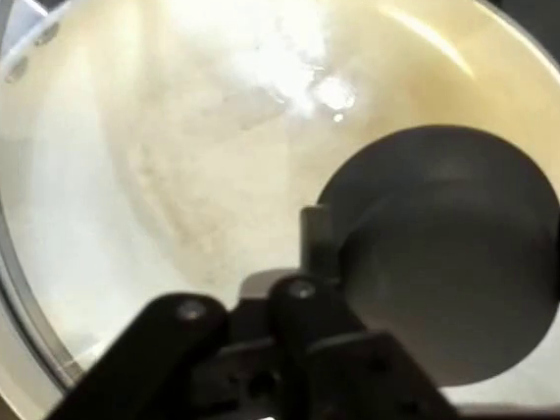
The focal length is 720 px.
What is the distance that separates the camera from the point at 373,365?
0.096 meters

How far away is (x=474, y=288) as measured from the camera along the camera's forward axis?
160 mm

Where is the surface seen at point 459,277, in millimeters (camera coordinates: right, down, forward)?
(40, 15, 159)

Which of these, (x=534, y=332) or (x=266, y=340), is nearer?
(x=266, y=340)

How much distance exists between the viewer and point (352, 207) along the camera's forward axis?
0.163 m

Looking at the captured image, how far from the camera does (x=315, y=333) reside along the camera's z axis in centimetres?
11.2

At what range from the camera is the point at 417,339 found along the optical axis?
0.541ft

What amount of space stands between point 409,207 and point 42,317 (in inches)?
5.52

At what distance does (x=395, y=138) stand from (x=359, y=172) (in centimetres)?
1.2

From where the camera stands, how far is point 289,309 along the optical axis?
12.0 centimetres

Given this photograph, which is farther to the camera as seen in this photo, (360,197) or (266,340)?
(360,197)

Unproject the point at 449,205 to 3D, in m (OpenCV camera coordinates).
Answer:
(0.037, -0.001, 0.155)

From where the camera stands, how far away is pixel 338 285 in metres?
0.131

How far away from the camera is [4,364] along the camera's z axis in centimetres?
33.5

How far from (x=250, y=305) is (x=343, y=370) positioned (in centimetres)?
3.6

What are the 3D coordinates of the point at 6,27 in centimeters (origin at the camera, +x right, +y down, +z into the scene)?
(-7.6, -5.1, 20.4)

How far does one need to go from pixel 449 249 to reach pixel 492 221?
0.011 metres

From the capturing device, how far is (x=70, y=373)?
0.244m

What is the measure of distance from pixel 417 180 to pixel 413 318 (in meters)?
0.032

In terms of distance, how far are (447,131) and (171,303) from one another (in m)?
0.084
